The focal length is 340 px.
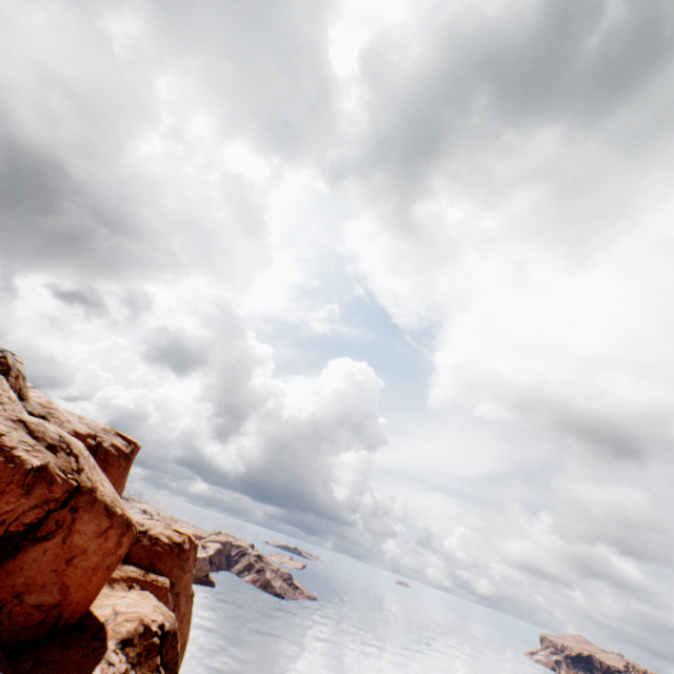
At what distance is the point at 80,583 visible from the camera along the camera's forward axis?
25.4 metres

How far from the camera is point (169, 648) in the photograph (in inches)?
1118

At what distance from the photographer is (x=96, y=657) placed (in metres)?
22.8

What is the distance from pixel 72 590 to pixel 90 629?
3513 millimetres

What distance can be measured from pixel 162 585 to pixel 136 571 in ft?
11.6

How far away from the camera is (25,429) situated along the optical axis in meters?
25.0

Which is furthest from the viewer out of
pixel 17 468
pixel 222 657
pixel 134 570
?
pixel 222 657

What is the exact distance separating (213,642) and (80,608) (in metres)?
59.7

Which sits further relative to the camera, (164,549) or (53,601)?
(164,549)

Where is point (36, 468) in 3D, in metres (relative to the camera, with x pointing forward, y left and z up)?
(22.83, 20.37, -8.88)

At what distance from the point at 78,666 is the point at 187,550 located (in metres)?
27.9

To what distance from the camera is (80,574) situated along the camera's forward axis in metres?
25.5

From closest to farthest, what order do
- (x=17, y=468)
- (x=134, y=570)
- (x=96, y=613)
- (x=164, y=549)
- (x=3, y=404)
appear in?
(x=17, y=468) → (x=3, y=404) → (x=96, y=613) → (x=134, y=570) → (x=164, y=549)

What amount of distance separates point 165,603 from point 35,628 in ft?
66.5

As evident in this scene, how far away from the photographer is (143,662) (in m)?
24.9

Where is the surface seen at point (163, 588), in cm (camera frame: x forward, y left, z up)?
(4000, 2056, -2981)

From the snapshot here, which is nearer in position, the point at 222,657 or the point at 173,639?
the point at 173,639

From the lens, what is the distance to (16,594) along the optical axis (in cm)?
2233

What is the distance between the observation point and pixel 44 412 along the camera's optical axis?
3027cm

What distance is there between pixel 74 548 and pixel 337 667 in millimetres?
81757

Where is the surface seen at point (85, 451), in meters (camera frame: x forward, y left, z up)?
(29.98, 22.35, -10.17)

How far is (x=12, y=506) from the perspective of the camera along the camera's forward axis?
21.1 metres

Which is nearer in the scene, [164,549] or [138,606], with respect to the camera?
[138,606]
